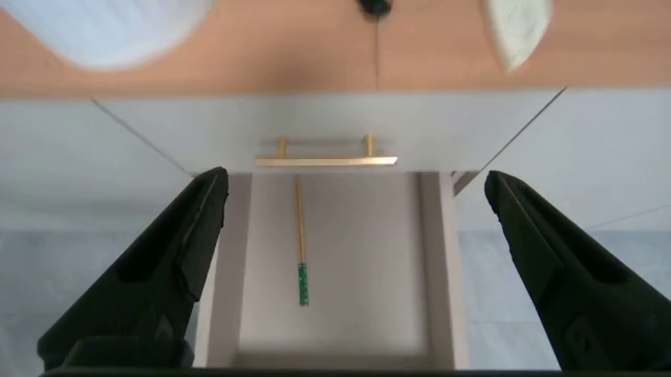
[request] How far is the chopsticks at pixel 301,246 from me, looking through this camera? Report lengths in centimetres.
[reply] 60.3 cm.
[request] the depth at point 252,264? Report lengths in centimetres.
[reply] 60.7 cm.
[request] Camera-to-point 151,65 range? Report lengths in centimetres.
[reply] 23.7 cm.
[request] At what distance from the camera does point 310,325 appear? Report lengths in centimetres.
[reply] 58.1 cm.
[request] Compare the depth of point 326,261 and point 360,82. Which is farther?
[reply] Point 326,261.
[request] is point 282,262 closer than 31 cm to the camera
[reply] No.
